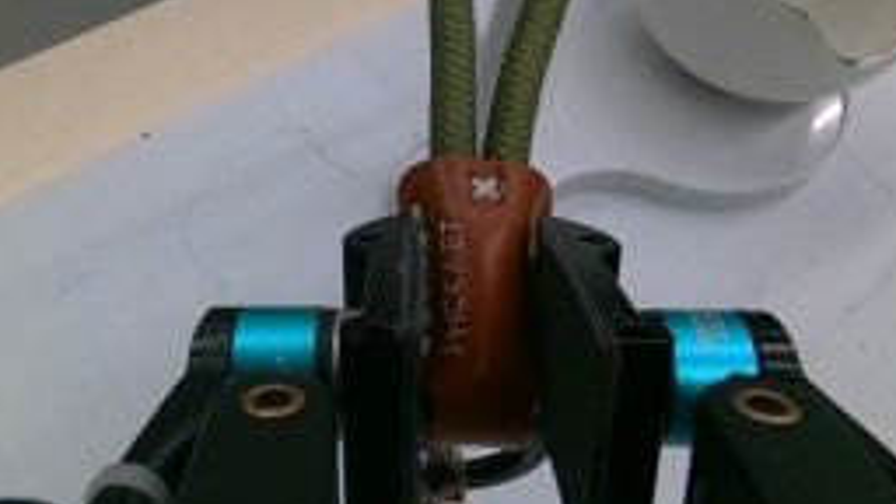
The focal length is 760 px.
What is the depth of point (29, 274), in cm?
29.0
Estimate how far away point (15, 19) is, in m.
1.16
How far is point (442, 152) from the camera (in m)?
0.11
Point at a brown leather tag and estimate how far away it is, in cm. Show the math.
Position in the image: (481, 201)
Endpoints: (476, 159), (476, 442)
Apparent size = 442 - 159 = 283 px
Actual size ≈ 3.9 cm
Distance = focal length * actual size / apparent size = 760 * 3.9 / 283 = 10.5 cm
